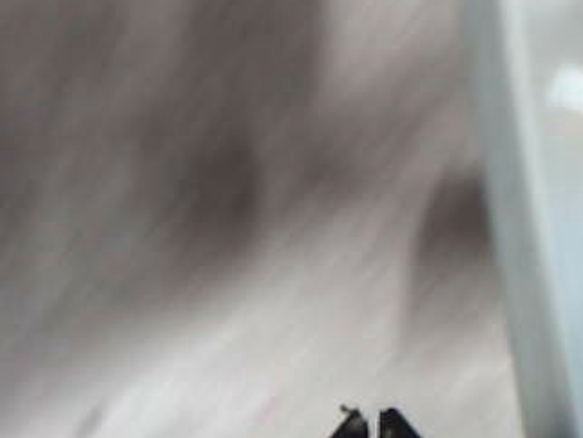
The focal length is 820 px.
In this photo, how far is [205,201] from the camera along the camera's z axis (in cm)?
15.1

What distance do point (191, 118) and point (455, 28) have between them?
8.1cm

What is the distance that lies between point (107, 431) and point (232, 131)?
0.189 feet

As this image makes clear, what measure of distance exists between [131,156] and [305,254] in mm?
46

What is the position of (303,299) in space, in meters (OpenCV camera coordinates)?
(0.002, 0.017, 0.174)

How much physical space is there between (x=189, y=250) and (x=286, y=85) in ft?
0.12

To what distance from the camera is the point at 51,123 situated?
13.1 centimetres

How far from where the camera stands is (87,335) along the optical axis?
14.0 cm

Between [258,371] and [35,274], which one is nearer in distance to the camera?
[35,274]

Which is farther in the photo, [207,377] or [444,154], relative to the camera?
[444,154]

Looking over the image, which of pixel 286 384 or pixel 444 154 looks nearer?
pixel 286 384

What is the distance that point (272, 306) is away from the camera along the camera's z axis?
16.7 cm

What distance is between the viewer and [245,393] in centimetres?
16.7

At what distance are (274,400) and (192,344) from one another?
0.091 ft

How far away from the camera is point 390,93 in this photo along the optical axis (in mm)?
184

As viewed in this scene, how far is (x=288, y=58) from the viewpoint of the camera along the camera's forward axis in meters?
0.16

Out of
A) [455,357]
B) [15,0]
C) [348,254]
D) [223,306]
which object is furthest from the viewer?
[455,357]

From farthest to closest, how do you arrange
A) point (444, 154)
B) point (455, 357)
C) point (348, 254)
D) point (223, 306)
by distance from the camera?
point (455, 357) → point (444, 154) → point (348, 254) → point (223, 306)

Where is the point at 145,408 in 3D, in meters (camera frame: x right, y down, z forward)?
(-0.026, 0.034, 0.151)

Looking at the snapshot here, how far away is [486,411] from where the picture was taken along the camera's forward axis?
0.793ft

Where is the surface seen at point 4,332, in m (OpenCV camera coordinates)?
(-0.044, 0.017, 0.131)

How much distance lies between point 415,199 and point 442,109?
2.3cm

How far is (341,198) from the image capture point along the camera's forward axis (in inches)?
6.98
